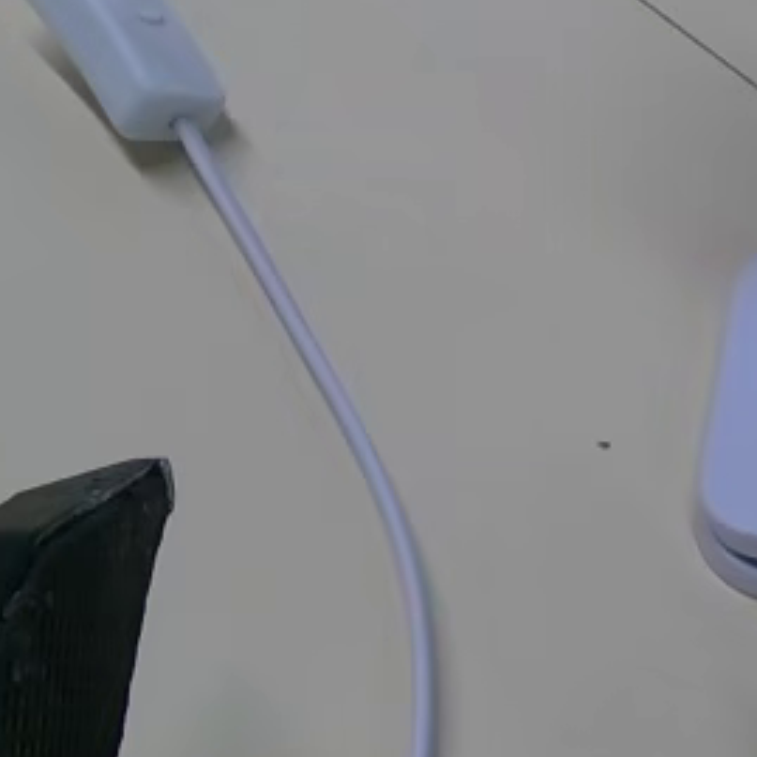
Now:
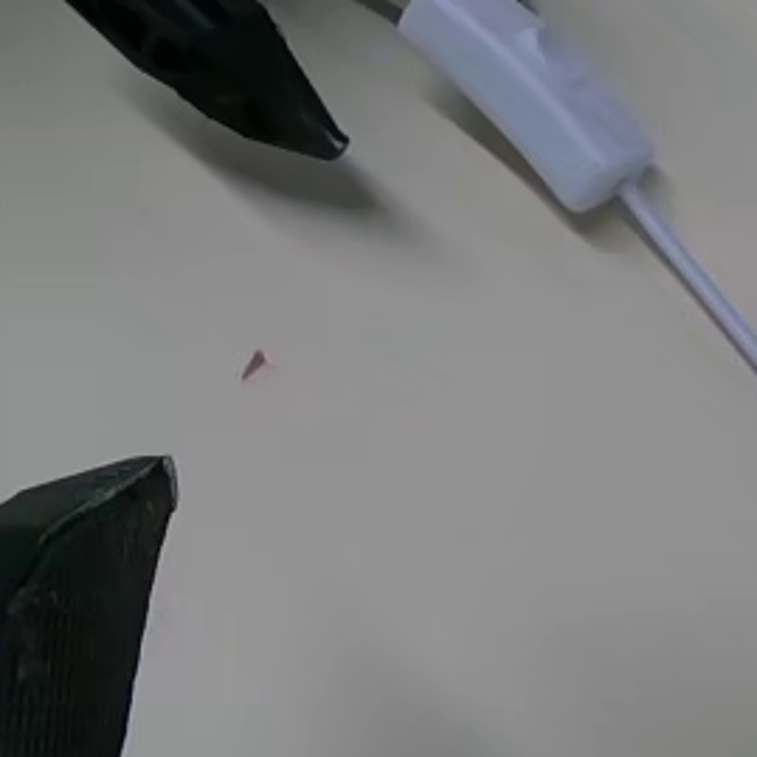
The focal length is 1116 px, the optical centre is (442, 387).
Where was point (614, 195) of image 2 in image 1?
[173, 134]
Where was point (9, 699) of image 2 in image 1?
on the gripper
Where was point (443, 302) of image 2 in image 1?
out of view
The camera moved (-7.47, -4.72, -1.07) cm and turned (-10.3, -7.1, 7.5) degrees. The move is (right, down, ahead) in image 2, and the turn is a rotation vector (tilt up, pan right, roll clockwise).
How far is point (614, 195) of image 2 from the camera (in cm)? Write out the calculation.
Same point in image 1: (173, 134)
Lens distortion: small
With the camera's turn undone = (173, 134) rotated by (10.3, 7.1, -7.5) degrees = (260, -48)
Disparity in x = 260 - 614 = -354 px
Pixels from centre = 260 - 442 = -182 px
Depth = (focal length * move right - pixels from centre * move ahead) / disparity = (1116 * (-7.47) - (-182) * (-1.07)) / (-354) = (-8336.52 - 194.74) / (-354) = -8531.26 / (-354) = 24.1 cm
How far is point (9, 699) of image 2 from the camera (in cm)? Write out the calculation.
Same point in image 1: it moves with the camera, so can't triangulate
Depth ≈ 6.7 cm
